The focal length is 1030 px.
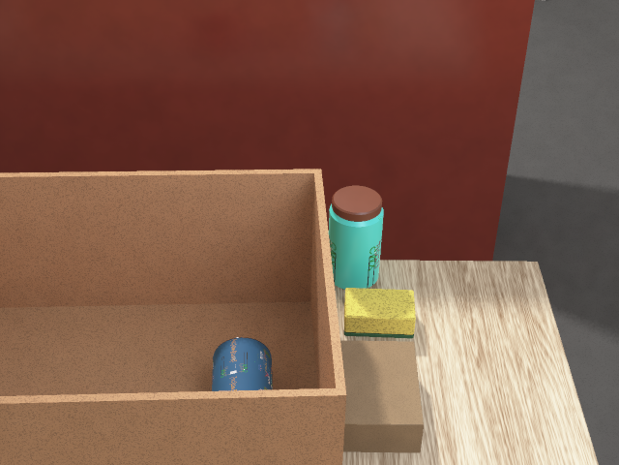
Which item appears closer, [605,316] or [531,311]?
[531,311]

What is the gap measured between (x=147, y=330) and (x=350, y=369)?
29.7cm

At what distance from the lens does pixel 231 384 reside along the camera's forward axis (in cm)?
121.6

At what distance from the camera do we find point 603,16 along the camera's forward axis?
371.3 centimetres

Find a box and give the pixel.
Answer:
[381, 397]

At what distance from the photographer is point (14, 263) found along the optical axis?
1379 mm

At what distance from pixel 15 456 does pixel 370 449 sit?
41.9 cm

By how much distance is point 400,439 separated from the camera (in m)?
1.22

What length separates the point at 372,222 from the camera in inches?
55.22

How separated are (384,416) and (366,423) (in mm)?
26

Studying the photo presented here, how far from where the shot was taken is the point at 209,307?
4.702 feet

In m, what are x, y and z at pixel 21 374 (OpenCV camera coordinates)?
(-0.370, 0.182, 1.322)

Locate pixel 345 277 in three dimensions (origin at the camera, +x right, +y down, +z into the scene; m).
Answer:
(0.051, 0.064, 1.453)

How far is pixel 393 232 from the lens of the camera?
6.185ft

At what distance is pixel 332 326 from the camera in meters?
1.08

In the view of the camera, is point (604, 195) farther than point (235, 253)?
Yes

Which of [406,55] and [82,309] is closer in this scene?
[82,309]

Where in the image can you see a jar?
(355,236)

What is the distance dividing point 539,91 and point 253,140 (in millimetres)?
1736
